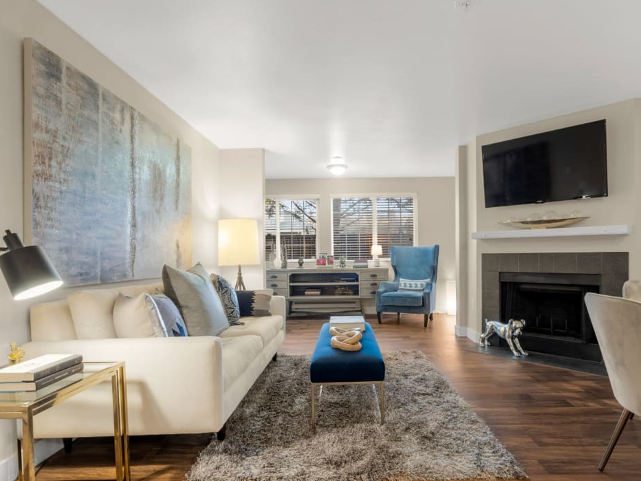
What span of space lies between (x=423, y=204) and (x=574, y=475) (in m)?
5.54

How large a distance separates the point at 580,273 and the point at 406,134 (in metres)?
2.33

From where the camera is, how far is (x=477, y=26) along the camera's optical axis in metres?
2.32

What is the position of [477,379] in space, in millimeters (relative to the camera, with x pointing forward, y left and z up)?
(3245, -1314, -1160)

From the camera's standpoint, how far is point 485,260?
4565 millimetres

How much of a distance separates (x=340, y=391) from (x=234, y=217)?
2.79 metres

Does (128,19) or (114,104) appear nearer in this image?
(128,19)

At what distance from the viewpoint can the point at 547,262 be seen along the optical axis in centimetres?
405

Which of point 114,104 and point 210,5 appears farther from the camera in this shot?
point 114,104

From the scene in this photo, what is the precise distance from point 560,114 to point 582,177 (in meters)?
0.67

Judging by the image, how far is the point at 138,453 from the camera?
2.18m

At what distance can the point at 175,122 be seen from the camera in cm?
389

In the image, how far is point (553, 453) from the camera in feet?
6.51

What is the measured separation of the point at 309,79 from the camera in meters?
3.08

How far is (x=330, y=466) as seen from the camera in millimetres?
1920

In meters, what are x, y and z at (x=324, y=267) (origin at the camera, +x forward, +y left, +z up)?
(6.76, -0.09, -0.46)

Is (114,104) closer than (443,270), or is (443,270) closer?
(114,104)

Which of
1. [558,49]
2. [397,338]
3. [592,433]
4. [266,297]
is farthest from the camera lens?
[397,338]

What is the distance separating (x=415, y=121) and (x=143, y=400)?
3423mm

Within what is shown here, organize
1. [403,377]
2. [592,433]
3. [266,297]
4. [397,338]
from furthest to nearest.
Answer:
[397,338] → [266,297] → [403,377] → [592,433]

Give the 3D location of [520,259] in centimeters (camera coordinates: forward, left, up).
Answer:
(424, -219, -20)

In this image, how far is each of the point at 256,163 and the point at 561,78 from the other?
3390 millimetres

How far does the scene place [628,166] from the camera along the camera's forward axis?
3489 mm
